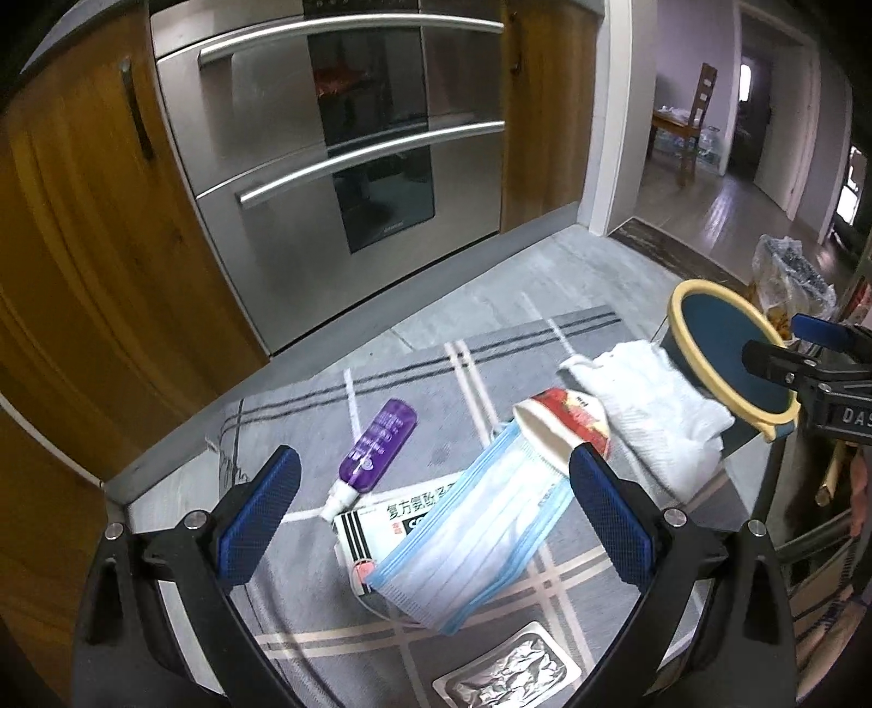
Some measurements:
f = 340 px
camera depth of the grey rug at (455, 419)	32 cm
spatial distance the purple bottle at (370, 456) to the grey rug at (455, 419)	9 cm
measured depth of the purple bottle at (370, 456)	27 cm
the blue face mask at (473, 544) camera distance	22 cm
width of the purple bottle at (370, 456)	3 cm
